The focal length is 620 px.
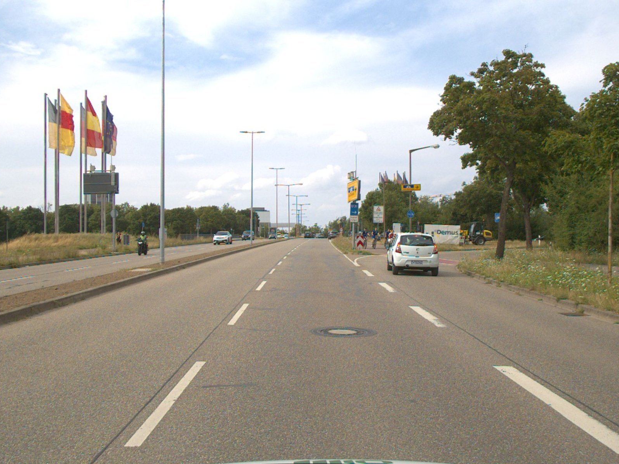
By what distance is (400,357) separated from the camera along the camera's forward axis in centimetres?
777

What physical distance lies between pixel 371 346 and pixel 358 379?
2.03m

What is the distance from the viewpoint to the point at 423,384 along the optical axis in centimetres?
626

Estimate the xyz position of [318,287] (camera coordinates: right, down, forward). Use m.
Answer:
(0.26, 1.48, 17.51)

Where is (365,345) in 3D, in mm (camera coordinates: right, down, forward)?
(766, 1478, 8498)

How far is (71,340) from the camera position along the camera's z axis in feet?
28.6

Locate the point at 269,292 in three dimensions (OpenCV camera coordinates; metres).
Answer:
(-1.04, 1.48, 16.18)

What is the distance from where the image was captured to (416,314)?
1197 cm

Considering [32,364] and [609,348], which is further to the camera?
[609,348]

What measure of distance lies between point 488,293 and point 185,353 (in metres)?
10.7

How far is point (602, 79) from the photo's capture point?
15.3m

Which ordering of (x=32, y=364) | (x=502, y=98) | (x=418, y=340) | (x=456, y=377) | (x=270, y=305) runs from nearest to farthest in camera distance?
1. (x=456, y=377)
2. (x=32, y=364)
3. (x=418, y=340)
4. (x=270, y=305)
5. (x=502, y=98)

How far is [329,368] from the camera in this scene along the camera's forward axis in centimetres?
712

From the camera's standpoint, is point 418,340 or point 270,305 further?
point 270,305

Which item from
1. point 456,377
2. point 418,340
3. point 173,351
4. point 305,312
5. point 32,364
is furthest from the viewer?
point 305,312

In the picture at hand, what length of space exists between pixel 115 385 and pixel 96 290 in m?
8.83

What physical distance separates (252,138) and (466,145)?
108 feet

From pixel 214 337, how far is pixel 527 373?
4.33 m

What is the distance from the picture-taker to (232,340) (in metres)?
8.88

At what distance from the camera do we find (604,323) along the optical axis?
1090cm

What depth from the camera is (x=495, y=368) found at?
276 inches

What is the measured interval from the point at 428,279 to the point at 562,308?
7970 mm

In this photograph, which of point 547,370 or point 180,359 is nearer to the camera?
point 547,370
